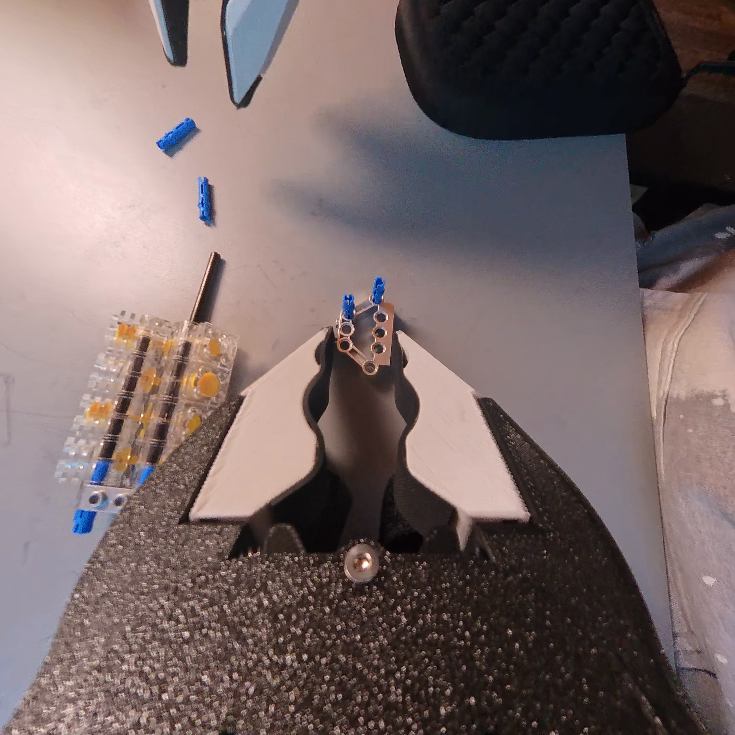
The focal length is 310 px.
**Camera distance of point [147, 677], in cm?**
4.0 cm.

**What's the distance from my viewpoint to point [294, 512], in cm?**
6.8 cm.

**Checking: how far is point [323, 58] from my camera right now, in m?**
0.192 m.

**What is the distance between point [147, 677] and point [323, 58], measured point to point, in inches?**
10.9 in.

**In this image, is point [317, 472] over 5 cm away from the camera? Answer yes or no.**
Yes.

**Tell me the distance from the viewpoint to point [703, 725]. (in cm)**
13.3 cm.

